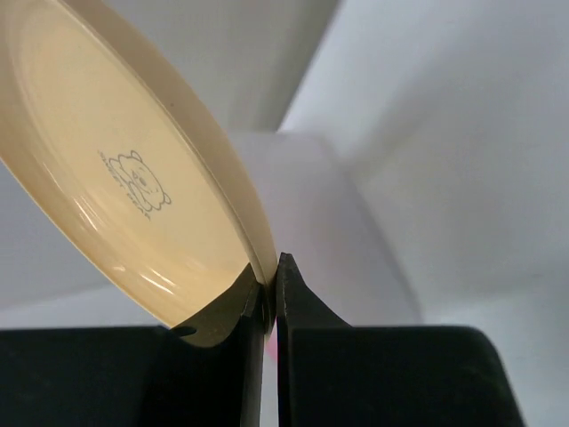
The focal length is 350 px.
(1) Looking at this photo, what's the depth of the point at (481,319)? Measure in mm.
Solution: About 281 millimeters
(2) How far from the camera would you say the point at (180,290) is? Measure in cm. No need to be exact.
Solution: About 20 centimeters
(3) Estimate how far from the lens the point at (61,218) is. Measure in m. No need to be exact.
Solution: About 0.20 meters
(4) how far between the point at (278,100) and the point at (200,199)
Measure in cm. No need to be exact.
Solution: About 38 centimeters
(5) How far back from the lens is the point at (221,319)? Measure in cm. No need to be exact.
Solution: About 8 centimeters
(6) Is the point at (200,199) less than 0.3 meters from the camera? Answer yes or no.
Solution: Yes
